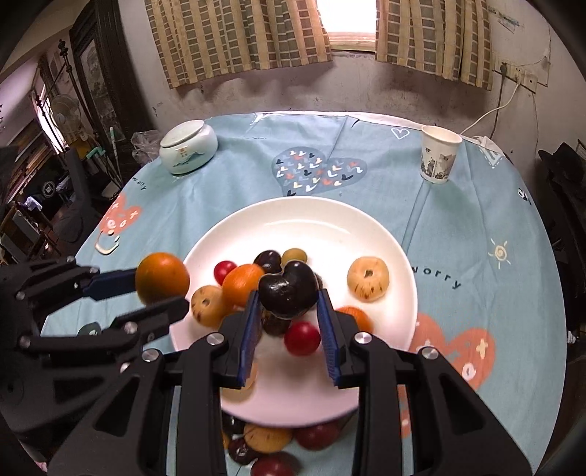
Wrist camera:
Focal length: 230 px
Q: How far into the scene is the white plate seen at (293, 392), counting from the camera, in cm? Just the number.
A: 17
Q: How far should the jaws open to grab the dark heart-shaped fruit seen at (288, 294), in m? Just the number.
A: 0.03
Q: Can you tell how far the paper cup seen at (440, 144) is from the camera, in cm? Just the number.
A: 26
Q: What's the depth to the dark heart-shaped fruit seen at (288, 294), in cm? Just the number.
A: 11
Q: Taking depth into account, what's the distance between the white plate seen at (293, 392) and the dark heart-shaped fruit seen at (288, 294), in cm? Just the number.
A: 13
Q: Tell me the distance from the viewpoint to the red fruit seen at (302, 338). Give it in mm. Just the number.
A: 179
